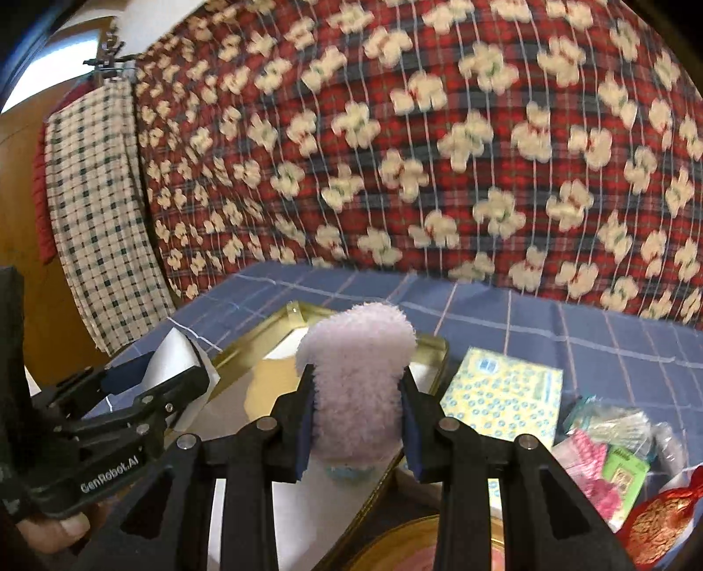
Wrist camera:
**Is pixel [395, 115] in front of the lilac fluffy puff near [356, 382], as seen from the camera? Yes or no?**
no

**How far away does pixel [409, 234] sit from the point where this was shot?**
Roughly 40.1 cm.

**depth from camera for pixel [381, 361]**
The depth is 9.9 cm.

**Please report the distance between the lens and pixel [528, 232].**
31.5 cm or so.

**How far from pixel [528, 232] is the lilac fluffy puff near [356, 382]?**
Best guess: 35.3 cm.

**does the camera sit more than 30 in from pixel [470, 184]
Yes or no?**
no

